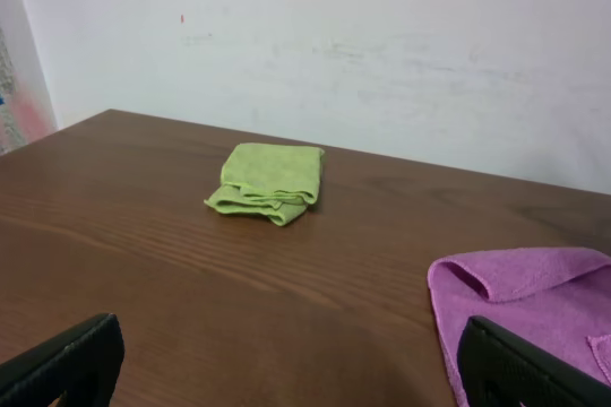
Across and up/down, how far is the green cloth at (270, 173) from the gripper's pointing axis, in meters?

Left: 0.021 m and down: 0.092 m

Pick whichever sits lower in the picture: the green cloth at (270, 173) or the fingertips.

The fingertips

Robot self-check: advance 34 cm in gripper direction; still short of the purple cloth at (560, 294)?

No

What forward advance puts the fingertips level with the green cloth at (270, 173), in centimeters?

34.9 cm

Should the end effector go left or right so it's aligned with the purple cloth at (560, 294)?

Right

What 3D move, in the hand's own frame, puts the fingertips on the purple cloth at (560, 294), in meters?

Right: 0.266 m, down: 0.164 m and forward: 0.210 m

